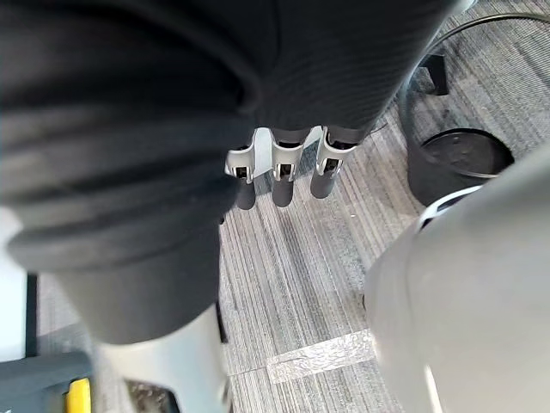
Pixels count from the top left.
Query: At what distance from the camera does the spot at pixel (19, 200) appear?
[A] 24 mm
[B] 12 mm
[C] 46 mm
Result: [C]
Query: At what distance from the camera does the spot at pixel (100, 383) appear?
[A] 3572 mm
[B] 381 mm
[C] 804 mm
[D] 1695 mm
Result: [C]
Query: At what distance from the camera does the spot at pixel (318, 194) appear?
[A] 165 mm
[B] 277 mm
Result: [A]
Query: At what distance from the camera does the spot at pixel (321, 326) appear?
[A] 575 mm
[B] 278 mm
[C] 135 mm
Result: [A]
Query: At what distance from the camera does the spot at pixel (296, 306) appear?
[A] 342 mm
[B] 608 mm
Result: [B]
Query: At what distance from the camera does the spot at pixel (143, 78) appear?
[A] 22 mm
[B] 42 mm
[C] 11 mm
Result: [B]
